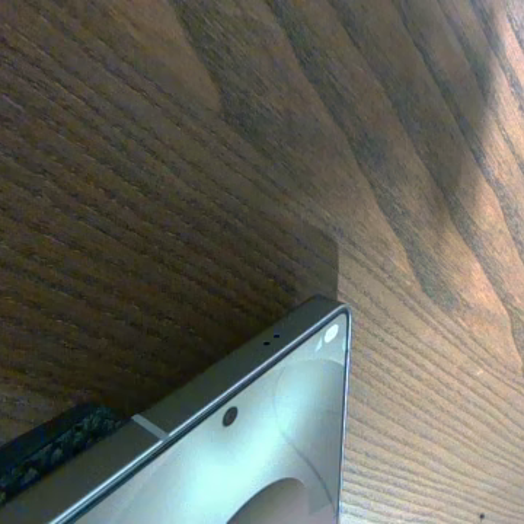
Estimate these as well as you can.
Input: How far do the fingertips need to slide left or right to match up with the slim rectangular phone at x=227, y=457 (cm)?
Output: Left 1.6 cm.
